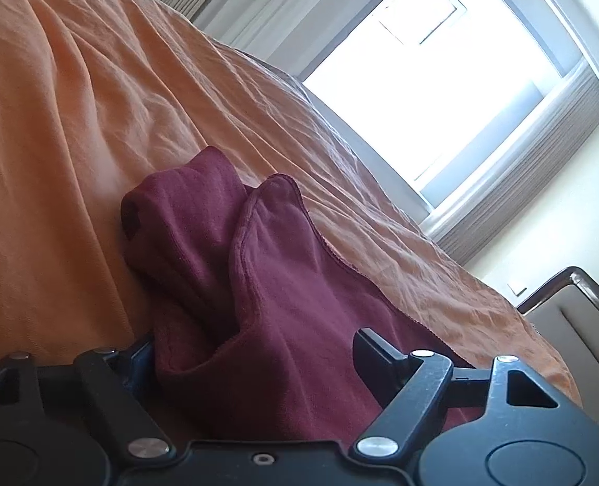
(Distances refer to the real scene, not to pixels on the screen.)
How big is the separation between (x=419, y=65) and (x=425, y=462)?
357.2 centimetres

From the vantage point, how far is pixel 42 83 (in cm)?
14.7

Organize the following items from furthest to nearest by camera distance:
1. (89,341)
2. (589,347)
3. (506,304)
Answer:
1. (589,347)
2. (506,304)
3. (89,341)

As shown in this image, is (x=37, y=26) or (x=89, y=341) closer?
(x=89, y=341)

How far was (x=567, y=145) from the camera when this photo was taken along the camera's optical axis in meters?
2.472

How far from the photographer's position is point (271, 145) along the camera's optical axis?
0.497m

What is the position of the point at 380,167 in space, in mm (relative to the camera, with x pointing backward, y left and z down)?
(-2879, -614, -564)

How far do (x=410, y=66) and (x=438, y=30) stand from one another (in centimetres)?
45.6

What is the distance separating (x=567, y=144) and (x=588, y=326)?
1704mm

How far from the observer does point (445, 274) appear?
838mm

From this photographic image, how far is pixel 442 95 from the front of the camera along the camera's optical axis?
3.181m

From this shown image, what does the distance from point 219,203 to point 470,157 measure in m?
3.443

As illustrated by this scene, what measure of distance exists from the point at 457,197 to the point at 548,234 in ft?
2.509

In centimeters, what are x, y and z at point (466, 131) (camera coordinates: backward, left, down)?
(-330.9, -156.3, -102.7)

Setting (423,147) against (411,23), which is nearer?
(411,23)

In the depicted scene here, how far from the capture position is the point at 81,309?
0.109m

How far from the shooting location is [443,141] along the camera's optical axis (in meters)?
3.358

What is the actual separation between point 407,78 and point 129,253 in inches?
136.01

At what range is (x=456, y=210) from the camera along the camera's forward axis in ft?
9.052

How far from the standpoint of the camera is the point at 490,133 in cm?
309.6

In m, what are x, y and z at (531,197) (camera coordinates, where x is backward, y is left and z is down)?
(-2.660, -1.824, -0.349)

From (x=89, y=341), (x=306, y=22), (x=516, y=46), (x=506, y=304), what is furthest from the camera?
(x=516, y=46)

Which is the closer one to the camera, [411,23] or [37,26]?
[37,26]
